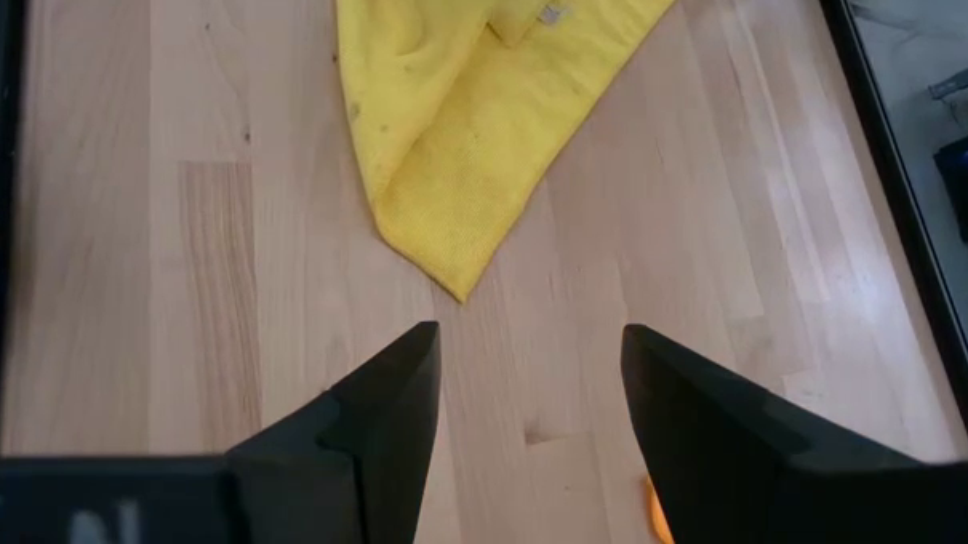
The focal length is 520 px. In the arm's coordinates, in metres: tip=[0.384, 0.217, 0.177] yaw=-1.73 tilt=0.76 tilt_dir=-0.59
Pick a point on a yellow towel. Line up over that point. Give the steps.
Yellow towel: pixel (487, 50)
Spot straight below the gripper: (379, 394)
Gap right in the image: about 0.060 m
Gap up in the image: about 0.239 m
Image right, in the arm's axes = (cos(yaw), sin(yaw)) = (cos(-1.73), sin(-1.73)) = (-0.159, -0.987)
Image up, in the arm's axes = (-sin(yaw), cos(yaw)) = (0.987, -0.159)
Move = gap right * image right + gap up * image up = 0.060 * (-0.159, -0.987) + 0.239 * (0.987, -0.159) = (0.226, -0.097) m
Target = tip + move = (0.384, 0.217) + (0.226, -0.097) = (0.610, 0.120) m
Length of the move = sqrt(0.226^2 + (-0.097)^2) = 0.246 m
Lined up to begin with (within 0.02 m)? 0.246 >= 0.02, so no
